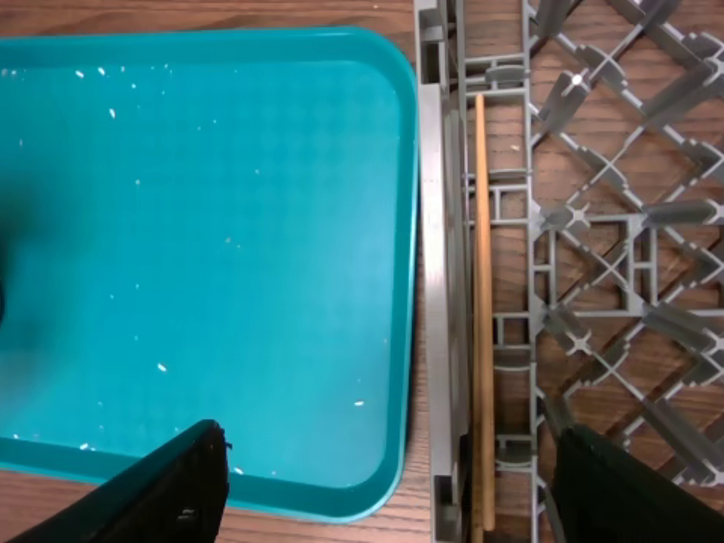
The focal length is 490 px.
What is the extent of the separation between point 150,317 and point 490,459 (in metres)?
0.24

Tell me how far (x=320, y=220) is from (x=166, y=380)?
0.515 ft

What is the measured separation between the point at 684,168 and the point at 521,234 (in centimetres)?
9.4

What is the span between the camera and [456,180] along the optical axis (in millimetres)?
229

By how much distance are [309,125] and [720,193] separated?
237 millimetres

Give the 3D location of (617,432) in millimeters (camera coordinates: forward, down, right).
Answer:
(273, 93, 148)

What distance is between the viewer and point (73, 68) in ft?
1.14

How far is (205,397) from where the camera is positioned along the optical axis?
0.34m

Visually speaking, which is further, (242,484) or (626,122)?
(242,484)

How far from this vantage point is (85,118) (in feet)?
1.14

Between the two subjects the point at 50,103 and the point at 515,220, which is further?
the point at 50,103

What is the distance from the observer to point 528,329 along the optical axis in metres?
0.28

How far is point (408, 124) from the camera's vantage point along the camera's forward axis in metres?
0.29

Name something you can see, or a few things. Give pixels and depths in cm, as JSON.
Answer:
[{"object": "chopsticks", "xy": [484, 302], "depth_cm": 26.0}]

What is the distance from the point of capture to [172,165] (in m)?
0.33

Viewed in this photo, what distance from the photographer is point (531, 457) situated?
10.83 inches

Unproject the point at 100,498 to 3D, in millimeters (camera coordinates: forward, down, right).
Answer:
(66, 30, -34)

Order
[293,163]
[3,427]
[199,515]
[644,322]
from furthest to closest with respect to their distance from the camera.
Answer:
1. [3,427]
2. [293,163]
3. [644,322]
4. [199,515]
